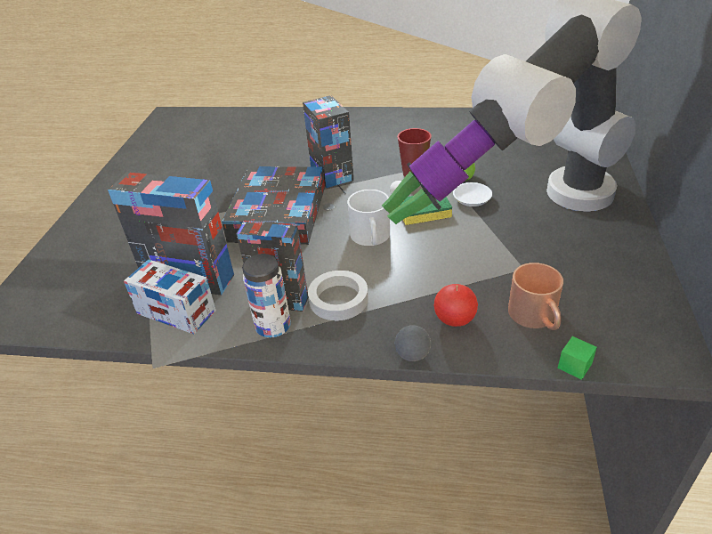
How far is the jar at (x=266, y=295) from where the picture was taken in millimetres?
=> 933 mm.
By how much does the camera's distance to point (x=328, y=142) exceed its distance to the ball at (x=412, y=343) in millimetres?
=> 376 mm.
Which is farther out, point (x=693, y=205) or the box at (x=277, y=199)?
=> The box at (x=277, y=199).
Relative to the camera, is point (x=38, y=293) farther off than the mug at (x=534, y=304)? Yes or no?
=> Yes.
